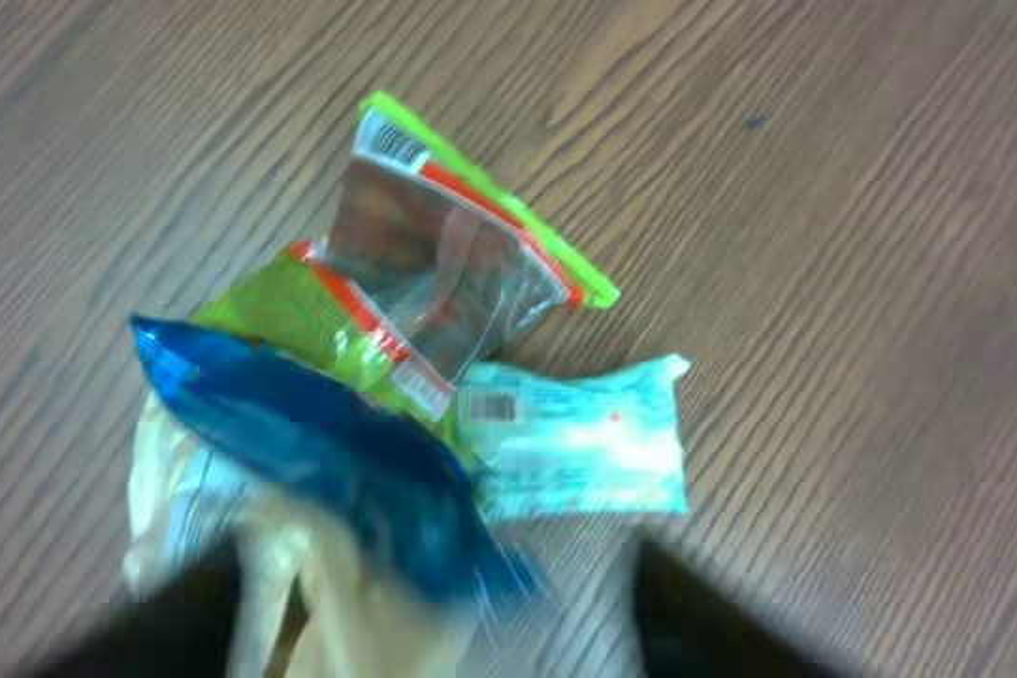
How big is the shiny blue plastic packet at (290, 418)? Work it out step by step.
Real span ≈ 21.9 cm
Edge pixels: (155, 320), (530, 591)
Span in pixels = √((530 − 155)² + (591 − 320)²) = 463 px
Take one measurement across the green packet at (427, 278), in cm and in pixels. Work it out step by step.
Real span ≈ 10.6 cm
Edge pixels: (345, 382), (500, 188)
Span in pixels = √((500 − 345)² + (382 − 188)²) = 248 px
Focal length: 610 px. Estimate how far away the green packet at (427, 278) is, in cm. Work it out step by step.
Depth = focal length × real span / span in pixels = 610 × 10.6 / 248 = 26.1 cm
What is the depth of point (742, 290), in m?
0.326
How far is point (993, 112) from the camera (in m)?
0.353
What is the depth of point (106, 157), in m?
0.288
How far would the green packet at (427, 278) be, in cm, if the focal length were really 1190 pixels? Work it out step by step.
Depth = focal length × real span / span in pixels = 1190 × 10.6 / 248 = 50.9 cm
